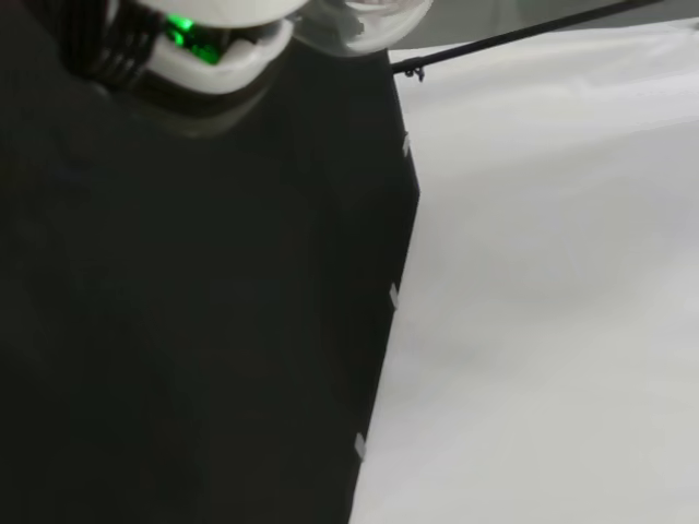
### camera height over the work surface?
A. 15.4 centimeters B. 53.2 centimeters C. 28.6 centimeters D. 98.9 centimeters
C

